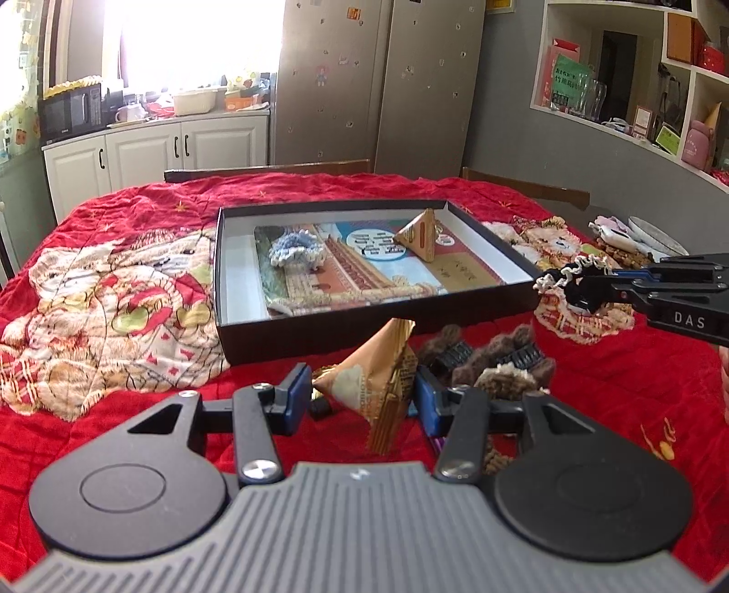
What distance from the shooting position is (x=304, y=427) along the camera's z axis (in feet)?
0.674

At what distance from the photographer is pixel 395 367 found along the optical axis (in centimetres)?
13.9

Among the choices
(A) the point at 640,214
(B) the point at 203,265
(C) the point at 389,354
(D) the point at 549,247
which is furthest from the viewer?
(A) the point at 640,214

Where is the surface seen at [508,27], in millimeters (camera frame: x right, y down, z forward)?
(686, -1227, 1115)

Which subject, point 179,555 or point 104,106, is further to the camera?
point 104,106

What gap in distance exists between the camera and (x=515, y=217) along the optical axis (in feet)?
1.829

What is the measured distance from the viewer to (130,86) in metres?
1.438

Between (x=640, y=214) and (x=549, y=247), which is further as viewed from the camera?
(x=640, y=214)

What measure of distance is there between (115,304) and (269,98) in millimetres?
1700

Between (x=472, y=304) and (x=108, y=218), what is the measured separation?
1.742 ft

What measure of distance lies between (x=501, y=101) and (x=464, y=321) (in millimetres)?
1456

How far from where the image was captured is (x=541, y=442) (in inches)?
2.48

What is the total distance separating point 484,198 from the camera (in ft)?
2.103

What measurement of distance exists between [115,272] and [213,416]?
0.337m

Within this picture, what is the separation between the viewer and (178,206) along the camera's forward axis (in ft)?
1.497

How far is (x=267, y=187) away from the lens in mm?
536

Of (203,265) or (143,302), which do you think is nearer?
(143,302)

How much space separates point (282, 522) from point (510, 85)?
5.484 feet

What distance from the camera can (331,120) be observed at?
1297 millimetres

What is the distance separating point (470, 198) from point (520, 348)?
464 millimetres

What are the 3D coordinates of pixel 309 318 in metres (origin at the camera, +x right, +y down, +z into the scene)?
(-0.036, 0.020, 0.237)

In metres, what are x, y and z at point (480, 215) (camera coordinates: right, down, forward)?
(0.206, -0.128, 0.550)

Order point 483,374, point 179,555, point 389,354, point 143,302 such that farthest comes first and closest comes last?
point 143,302 → point 483,374 → point 389,354 → point 179,555
